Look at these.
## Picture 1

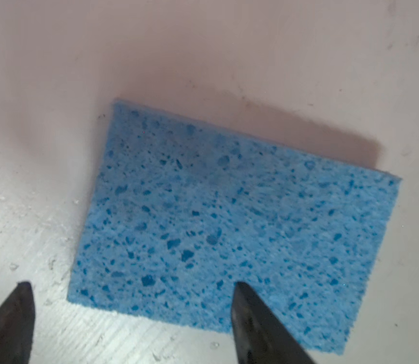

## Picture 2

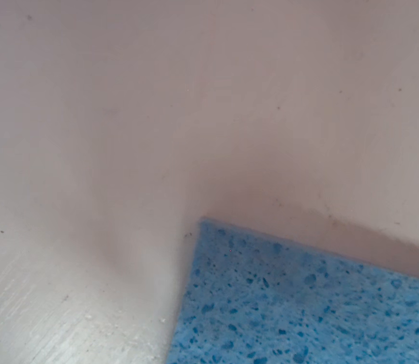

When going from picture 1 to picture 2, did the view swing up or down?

Up

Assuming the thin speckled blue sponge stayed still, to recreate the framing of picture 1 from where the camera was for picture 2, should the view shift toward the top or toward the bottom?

Toward the bottom

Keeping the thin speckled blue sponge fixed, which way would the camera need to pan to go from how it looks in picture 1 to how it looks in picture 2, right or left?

Left

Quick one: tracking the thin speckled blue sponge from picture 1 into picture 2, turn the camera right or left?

Right

